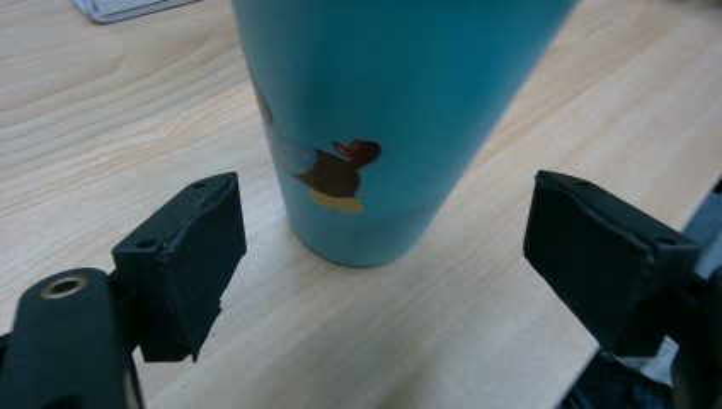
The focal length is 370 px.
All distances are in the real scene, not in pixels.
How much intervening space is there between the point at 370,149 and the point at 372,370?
0.077m

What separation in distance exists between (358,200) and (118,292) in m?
0.059

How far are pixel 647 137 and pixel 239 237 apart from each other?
233 millimetres

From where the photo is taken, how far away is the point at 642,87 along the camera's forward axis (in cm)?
24.2

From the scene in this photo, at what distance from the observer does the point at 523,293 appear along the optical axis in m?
0.143

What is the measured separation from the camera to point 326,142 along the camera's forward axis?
8.5 cm

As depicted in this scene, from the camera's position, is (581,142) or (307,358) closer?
(307,358)

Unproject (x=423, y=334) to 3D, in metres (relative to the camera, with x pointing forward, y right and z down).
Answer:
(0.130, 0.023, 0.046)

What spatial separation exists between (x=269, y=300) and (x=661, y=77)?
294mm

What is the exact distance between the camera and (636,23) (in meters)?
0.300

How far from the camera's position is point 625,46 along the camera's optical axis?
272mm

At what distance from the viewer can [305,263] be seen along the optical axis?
142 mm

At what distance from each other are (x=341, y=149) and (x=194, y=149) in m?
0.111

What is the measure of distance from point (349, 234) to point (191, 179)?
0.083 metres

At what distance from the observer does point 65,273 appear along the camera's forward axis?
6.8 cm

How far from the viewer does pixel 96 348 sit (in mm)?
52

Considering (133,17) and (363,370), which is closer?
(363,370)

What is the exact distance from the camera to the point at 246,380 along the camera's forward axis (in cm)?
11.6

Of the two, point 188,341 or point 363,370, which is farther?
point 363,370

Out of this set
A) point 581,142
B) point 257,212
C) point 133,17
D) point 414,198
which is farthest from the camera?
point 133,17

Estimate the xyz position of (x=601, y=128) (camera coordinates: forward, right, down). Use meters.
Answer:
(0.211, 0.140, -0.043)

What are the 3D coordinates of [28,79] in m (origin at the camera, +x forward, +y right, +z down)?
(0.185, -0.168, -0.063)

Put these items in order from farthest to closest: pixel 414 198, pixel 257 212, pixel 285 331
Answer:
pixel 257 212, pixel 285 331, pixel 414 198
